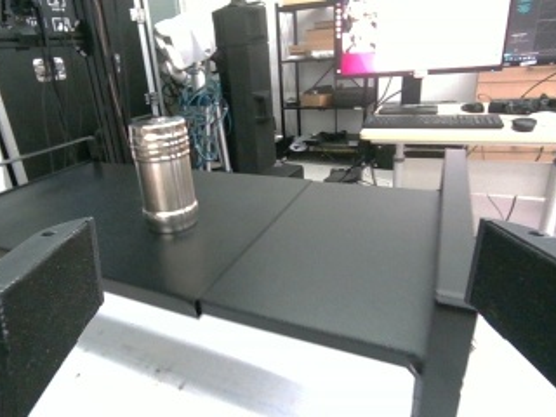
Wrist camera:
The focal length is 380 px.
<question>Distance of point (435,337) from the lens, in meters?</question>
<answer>About 0.145 m.</answer>
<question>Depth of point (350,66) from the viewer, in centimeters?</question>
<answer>157.6 cm or so.</answer>
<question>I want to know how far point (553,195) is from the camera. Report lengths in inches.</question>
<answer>Estimated at 60.1 in.</answer>
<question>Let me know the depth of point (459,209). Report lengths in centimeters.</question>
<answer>It's roughly 20.9 cm from the lens.</answer>
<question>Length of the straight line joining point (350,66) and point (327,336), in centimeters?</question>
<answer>156.4 cm or so.</answer>
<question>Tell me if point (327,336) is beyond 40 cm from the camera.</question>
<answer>no</answer>
